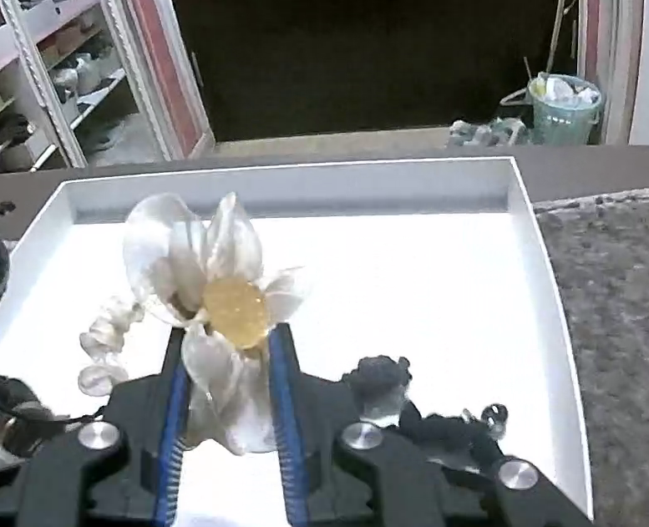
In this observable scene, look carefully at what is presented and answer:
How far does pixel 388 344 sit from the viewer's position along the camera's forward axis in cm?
26.9

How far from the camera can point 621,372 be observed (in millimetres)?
233

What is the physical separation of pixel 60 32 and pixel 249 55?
0.801 m

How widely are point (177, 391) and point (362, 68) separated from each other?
5.961 ft

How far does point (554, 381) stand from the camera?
22.3 cm

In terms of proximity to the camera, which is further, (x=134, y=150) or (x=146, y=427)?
(x=134, y=150)

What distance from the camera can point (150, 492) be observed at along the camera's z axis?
7.1cm

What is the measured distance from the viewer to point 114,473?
73mm

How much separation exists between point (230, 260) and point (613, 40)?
5.353 ft

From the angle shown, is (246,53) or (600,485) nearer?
(600,485)

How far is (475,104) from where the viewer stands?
1800 mm

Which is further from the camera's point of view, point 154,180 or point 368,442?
point 154,180

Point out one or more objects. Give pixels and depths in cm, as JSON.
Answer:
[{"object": "tray", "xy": [293, 179], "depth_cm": 34.2}]

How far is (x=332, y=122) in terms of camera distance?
1.922 m

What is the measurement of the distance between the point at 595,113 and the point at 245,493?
163.3 centimetres

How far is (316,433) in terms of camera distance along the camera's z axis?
0.088 metres

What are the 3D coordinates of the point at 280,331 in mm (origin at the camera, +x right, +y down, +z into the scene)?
(-10, 16, 122)

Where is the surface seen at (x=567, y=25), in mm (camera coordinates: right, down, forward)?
(897, -788, 1532)
